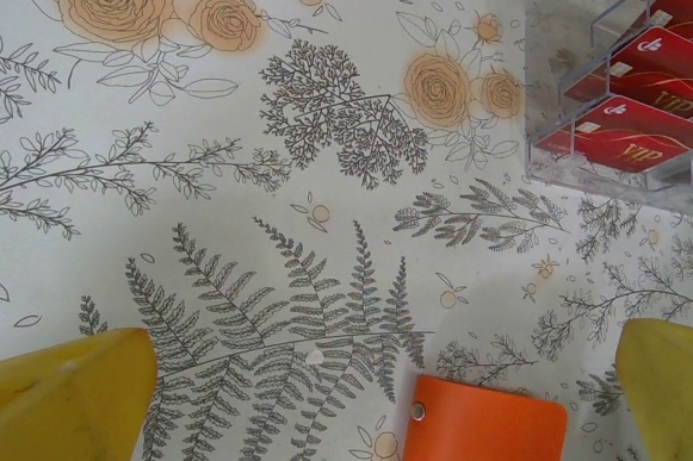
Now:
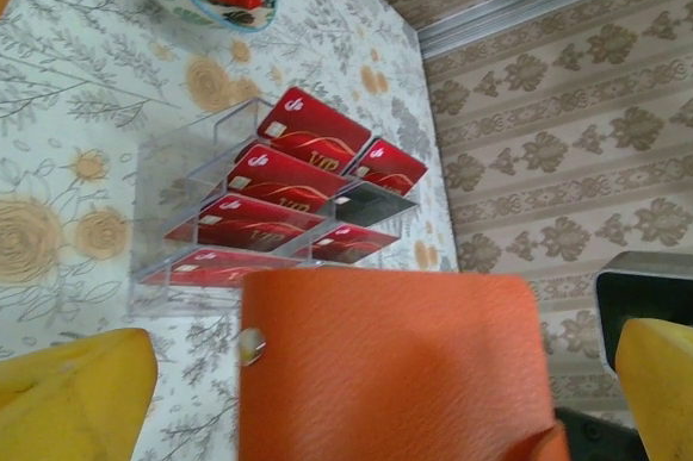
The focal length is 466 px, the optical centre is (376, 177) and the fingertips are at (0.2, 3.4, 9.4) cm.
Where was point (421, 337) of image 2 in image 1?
out of view
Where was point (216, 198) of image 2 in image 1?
[634, 36]
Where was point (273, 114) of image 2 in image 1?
out of view
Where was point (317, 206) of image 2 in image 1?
out of view
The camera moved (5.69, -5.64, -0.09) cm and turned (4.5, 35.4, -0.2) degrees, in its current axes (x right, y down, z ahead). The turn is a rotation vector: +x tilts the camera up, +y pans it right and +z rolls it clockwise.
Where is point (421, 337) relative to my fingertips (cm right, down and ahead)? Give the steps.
In image 1: out of view, so can't triangulate
Depth ~ 9.7 cm
Right of the camera = (x - centre x) * depth / focal length = (421 - 376) * 9.7 / 466 = 0.9 cm
Down from the camera = (y - centre y) * depth / focal length = (337 - 177) * 9.7 / 466 = 3.3 cm
Offset = (right, down, depth) - fingertips = (0.9, 3.3, 9.7) - (0.2, 3.4, 9.4) = (0.7, -0.1, 0.3) cm
Is that point where the fingertips would close? yes
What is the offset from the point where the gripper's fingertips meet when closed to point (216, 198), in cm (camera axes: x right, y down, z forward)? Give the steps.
In image 1: (634, 36)
Lens distortion: small
With the camera's turn undone = (634, 36) rotated by (-4.5, -35.4, 0.2) degrees = (322, 91)
Parallax in y = 91 - 198 = -107 px
Pixels from centre = 91 - 177 = -86 px
Depth = (focal length * move down - pixels from centre * move ahead) / parallax = (466 * (-5.64) - (-86) * (-0.09)) / (-107) = (-2628.24 - 7.74) / (-107) = -2635.98 / (-107) = 24.6 cm
Right of the camera = (x - centre x) * depth / focal length = (216 - 376) * 24.6 / 466 = -8.4 cm
Down from the camera = (y - centre y) * depth / focal length = (198 - 177) * 24.6 / 466 = 1.1 cm
Offset = (right, down, depth) - fingertips = (-8.4, 1.1, 24.6) - (0.2, 3.4, 9.4) = (-8.6, -2.3, 15.2) cm
Is that point where the fingertips would close? no
